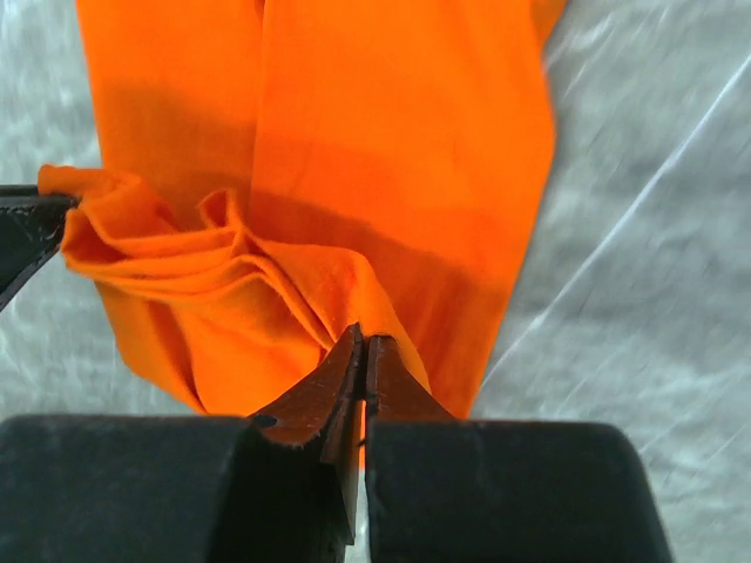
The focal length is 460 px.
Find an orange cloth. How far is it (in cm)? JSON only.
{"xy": [335, 161], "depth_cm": 19.1}
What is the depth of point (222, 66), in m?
0.194
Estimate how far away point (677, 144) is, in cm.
16.7
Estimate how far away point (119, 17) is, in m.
0.200
